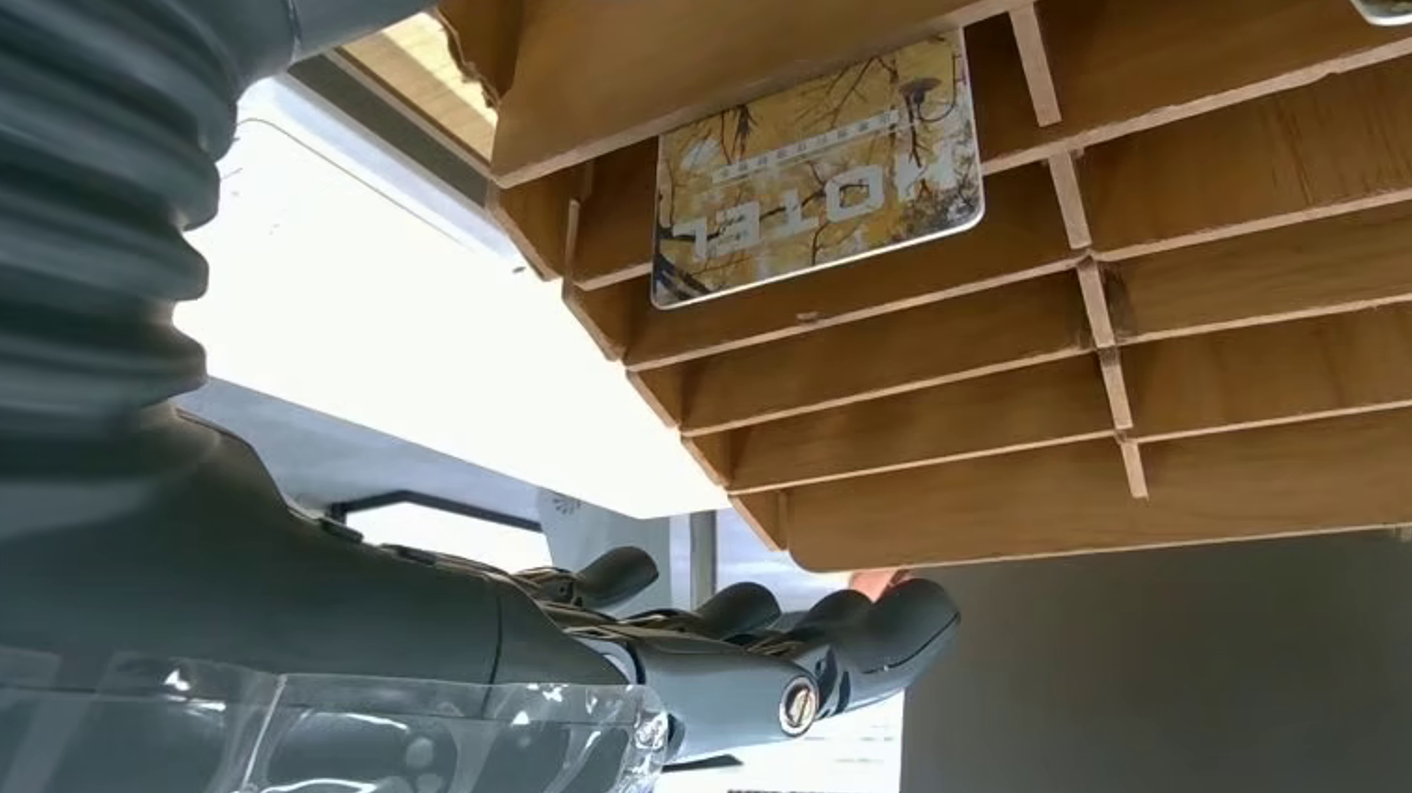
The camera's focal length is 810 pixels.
Q1. How long is it, the room key card printed HOTEL at (817,178) in m? Roughly is fine.
A1. 0.05 m

Q2. Guess how far the room key card printed HOTEL at (817,178) is from the lens. Answer in m. Roughly is fine.
A2. 0.12 m

